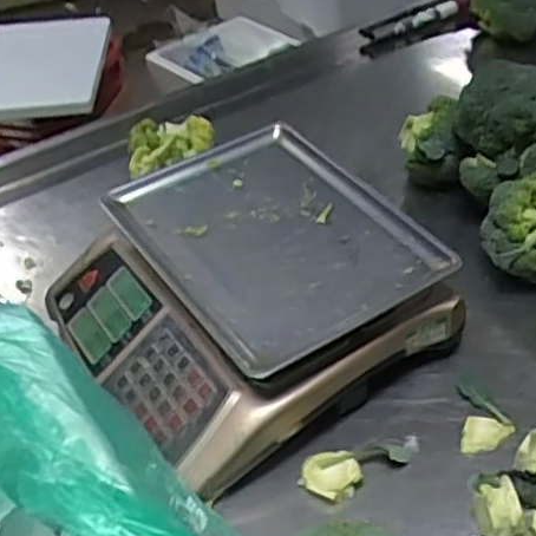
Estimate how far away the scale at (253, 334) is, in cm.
81.4
